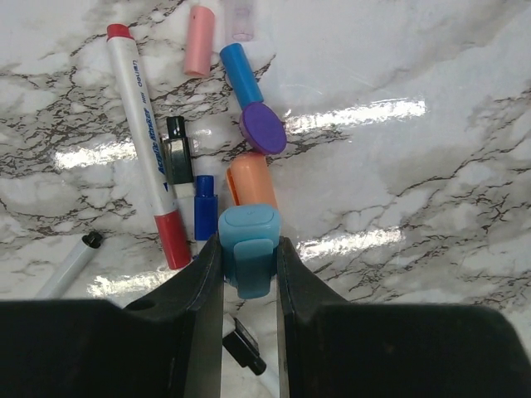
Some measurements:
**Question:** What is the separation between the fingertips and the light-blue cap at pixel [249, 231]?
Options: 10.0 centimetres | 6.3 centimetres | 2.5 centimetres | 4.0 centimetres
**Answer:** 2.5 centimetres

